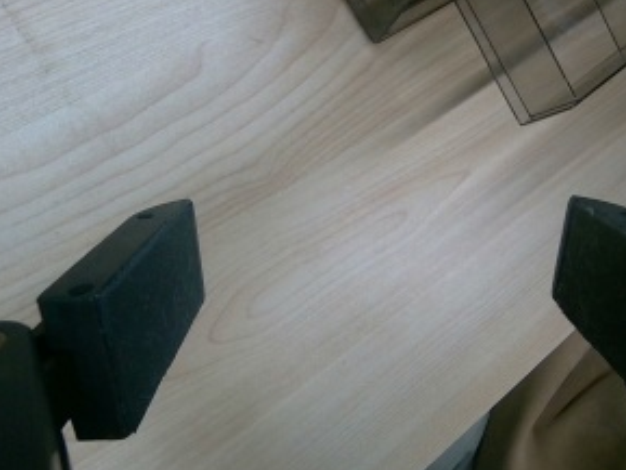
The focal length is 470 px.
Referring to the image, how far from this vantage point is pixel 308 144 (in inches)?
10.07

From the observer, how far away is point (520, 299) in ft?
0.930

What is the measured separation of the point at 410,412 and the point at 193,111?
199 millimetres

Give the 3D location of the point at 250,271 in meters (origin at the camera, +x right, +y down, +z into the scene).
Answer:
(-0.031, 0.019, 0.243)

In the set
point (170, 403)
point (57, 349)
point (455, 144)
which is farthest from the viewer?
point (455, 144)

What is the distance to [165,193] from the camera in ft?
0.773

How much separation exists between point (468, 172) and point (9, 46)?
0.245 m

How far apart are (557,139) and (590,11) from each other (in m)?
0.100

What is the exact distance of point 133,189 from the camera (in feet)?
0.761

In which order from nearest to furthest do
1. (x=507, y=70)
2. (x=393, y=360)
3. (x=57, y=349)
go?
(x=57, y=349) < (x=507, y=70) < (x=393, y=360)

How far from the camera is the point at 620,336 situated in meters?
0.084

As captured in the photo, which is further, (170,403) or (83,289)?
(170,403)

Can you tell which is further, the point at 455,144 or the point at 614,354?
the point at 455,144

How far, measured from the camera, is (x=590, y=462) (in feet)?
0.960

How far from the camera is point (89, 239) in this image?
8.86 inches

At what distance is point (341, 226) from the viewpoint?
0.257 meters

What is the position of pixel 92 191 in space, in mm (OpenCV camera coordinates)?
(-103, -20, 227)

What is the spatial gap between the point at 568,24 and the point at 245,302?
0.282 meters

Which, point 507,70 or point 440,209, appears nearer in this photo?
point 507,70

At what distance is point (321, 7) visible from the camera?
0.867ft

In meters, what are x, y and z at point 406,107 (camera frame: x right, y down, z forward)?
(0.055, -0.075, 0.273)

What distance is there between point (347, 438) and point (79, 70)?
0.227m
